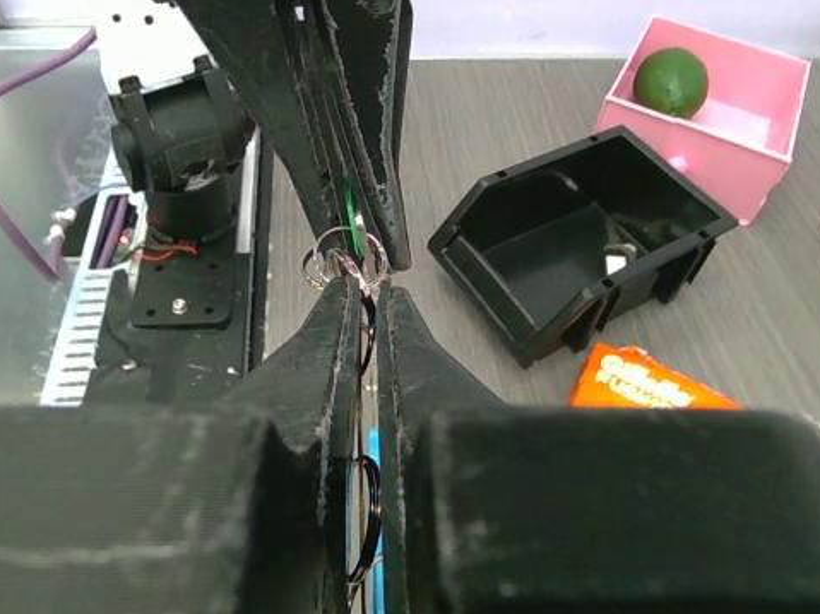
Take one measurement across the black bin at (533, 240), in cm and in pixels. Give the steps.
Actual size: about 12.9 cm
Edge pixels: (525, 163), (637, 304)
Size in the image = sqrt((637 - 525)^2 + (304 - 163)^2) = 180 px
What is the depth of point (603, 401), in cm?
42.4
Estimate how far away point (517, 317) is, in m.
0.44
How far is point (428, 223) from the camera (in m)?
0.55
